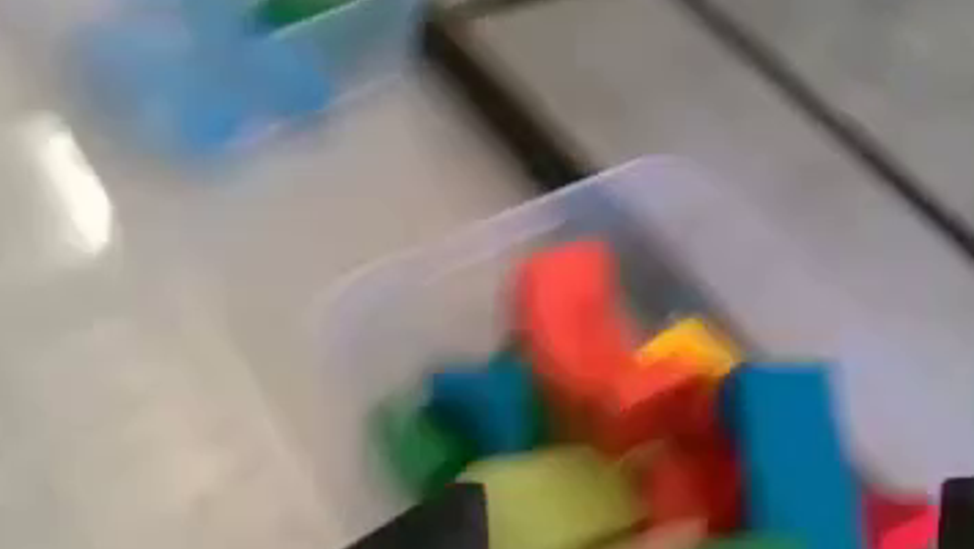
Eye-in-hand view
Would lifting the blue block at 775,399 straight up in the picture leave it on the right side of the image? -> yes
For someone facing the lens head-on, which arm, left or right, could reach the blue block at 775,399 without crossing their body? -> left
